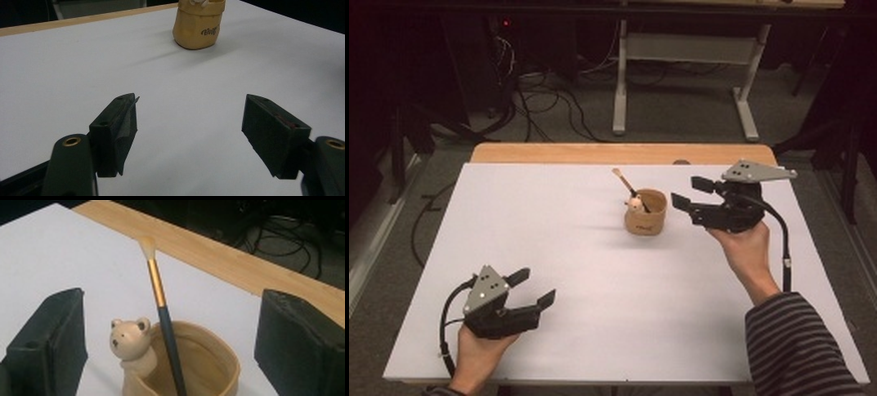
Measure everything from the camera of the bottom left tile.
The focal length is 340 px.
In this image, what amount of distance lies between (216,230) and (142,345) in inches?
60.92

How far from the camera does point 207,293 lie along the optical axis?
1.335ft

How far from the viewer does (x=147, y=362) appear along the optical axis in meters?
0.222

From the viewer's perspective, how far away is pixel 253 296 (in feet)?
1.315

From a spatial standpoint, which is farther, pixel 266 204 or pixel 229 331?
pixel 266 204

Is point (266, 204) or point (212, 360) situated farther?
point (266, 204)

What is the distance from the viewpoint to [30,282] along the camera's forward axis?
0.426 m

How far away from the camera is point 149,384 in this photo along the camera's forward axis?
10.97 inches

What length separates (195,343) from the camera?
0.260 meters

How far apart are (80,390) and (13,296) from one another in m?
0.176

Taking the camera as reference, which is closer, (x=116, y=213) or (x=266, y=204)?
(x=116, y=213)

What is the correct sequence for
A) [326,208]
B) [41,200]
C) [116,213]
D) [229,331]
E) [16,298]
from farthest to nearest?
[326,208], [41,200], [116,213], [16,298], [229,331]

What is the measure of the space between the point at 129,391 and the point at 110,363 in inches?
3.80

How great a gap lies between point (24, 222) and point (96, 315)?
279 millimetres

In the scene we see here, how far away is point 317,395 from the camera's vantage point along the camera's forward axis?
3.05 inches

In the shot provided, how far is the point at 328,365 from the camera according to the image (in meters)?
0.074

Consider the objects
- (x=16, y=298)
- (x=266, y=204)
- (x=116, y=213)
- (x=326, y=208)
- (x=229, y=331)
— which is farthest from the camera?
(x=266, y=204)

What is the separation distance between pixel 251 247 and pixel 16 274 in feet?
4.858

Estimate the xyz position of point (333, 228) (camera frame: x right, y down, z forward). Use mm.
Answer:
(712, -308, 1588)

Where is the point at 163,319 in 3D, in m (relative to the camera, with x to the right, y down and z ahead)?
(-0.007, 0.016, 0.246)

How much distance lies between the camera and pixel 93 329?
36.0cm

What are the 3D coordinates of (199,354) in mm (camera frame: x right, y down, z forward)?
(20, 43, 264)

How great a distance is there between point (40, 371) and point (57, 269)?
1.321 feet
